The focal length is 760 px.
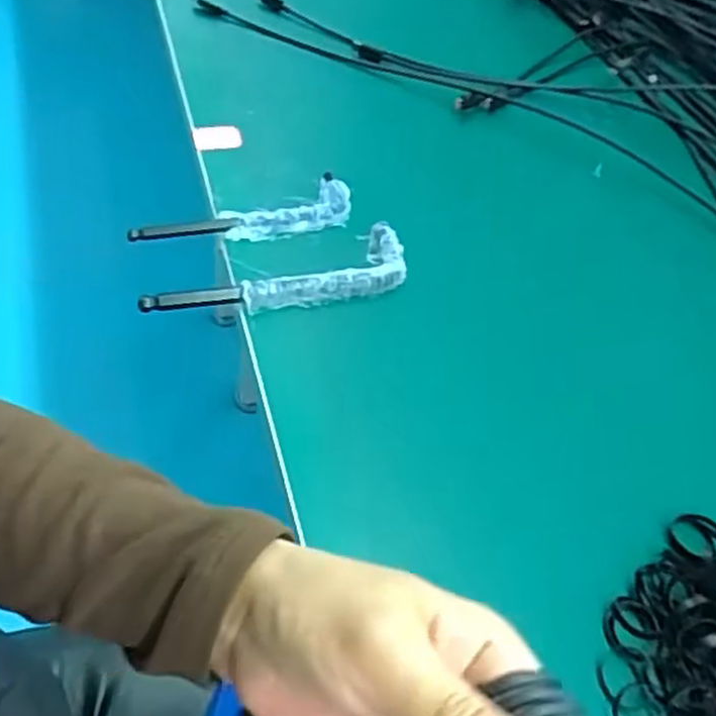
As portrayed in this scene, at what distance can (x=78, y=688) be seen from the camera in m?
0.459

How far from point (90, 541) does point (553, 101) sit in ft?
1.792

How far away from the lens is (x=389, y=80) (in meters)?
0.645

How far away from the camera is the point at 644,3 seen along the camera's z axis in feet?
2.398

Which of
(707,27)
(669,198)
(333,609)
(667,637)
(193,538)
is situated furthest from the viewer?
(707,27)

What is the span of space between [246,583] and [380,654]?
0.059 metres

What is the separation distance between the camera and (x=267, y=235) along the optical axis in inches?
20.46

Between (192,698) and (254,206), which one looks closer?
(192,698)

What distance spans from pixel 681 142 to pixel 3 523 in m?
0.594

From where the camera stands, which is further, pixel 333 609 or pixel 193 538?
pixel 193 538

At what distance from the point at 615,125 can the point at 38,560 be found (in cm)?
56.9

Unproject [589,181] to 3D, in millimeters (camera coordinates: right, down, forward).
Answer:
(177, -139, 629)

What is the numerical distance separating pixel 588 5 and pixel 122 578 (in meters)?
0.692

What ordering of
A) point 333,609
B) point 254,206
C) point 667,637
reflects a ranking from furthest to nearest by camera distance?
point 254,206 → point 667,637 → point 333,609

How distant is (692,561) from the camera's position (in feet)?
1.408

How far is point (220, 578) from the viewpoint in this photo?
0.270m

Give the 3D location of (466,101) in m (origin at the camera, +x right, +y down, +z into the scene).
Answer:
(0.084, -0.207, 0.633)

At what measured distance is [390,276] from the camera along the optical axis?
50.8 centimetres

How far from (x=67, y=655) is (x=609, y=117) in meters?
0.583

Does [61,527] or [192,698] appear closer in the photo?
[61,527]

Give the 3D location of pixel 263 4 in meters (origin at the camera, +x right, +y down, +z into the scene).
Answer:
(-0.087, -0.316, 0.675)

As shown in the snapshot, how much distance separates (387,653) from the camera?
0.225 m

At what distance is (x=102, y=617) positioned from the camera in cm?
28.2
